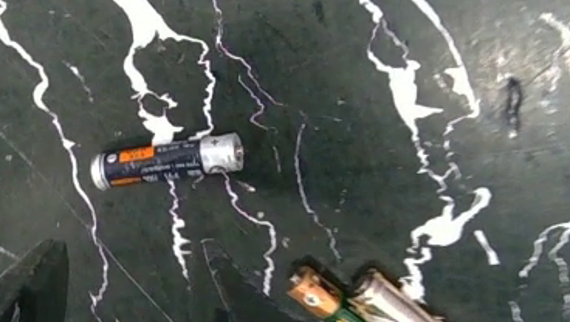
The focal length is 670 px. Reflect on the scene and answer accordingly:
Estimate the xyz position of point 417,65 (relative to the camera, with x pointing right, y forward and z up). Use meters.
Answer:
(0.031, 0.174, 0.023)

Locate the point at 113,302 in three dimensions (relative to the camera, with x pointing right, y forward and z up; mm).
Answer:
(-55, 210, -46)

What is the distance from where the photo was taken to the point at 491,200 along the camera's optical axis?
0.186 m

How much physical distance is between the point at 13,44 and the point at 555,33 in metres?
0.137

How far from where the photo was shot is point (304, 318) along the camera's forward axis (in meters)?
0.205

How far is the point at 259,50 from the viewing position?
175 millimetres

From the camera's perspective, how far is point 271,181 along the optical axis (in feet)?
0.620

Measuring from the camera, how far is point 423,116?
0.587ft

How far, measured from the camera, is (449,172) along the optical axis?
184 mm

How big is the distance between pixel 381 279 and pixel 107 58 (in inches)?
3.81

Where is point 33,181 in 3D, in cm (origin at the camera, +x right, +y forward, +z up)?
(-7.7, 19.5, -0.6)

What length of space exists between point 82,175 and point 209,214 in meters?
0.040

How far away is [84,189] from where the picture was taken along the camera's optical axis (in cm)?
19.5

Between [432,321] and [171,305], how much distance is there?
77 millimetres

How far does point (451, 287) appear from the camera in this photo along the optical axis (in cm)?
19.7

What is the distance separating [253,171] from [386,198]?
36 millimetres

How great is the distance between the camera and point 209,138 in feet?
0.591
